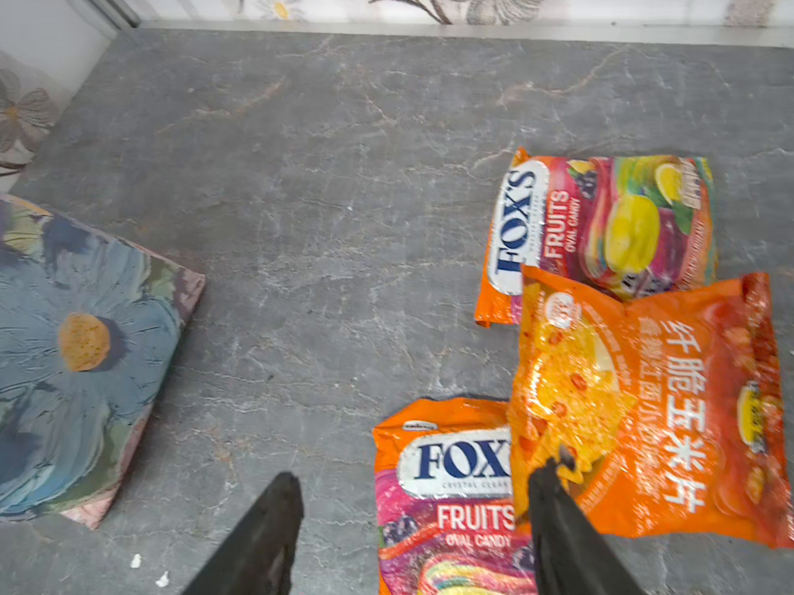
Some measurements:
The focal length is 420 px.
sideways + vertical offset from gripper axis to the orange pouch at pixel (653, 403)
right by 12.5 centimetres; down by 6.9 centimetres

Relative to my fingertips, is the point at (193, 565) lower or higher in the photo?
lower

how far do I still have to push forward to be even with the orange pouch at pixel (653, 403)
about 9.6 centimetres

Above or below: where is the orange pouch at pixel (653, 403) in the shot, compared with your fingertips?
above

